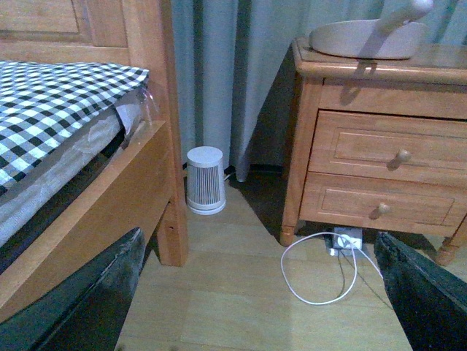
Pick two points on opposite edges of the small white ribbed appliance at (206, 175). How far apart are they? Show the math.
True span ≈ 21.8 cm
Edges: (206, 146), (206, 214)
Apparent span = 214 - 146 = 68 px
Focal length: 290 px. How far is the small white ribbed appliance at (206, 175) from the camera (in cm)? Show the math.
Depth = focal length × true span / apparent span = 290 × 21.8 / 68 = 93.0 cm
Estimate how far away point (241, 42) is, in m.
0.845
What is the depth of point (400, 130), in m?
0.596
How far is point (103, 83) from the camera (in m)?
0.377
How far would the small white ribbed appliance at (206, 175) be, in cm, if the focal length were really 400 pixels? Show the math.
Depth = focal length × true span / apparent span = 400 × 21.8 / 68 = 128.2 cm
